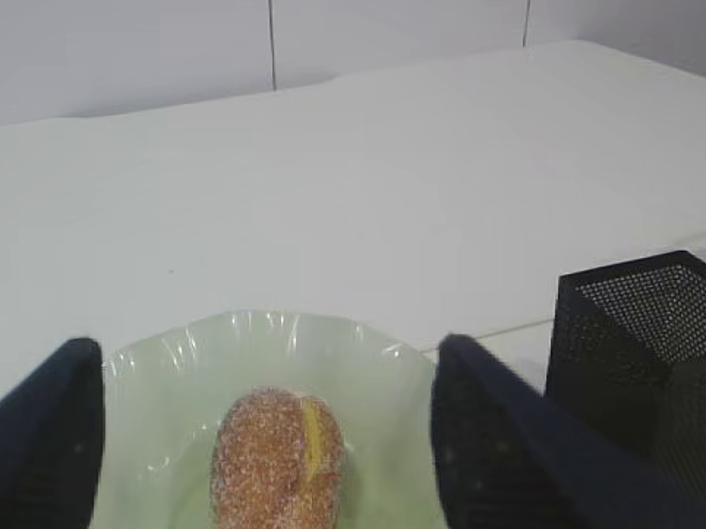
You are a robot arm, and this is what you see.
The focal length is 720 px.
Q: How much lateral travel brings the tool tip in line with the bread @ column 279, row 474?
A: right by 0.3 inches
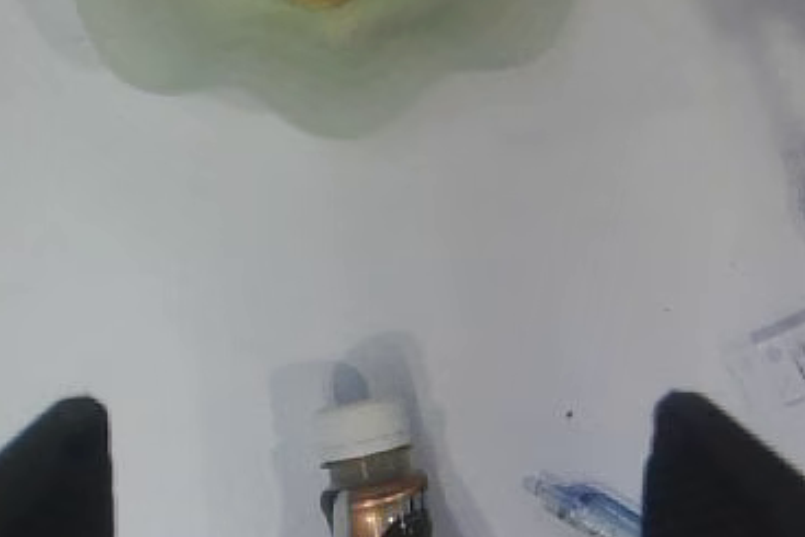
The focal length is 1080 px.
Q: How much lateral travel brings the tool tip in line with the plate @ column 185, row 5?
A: left by 2.7 inches
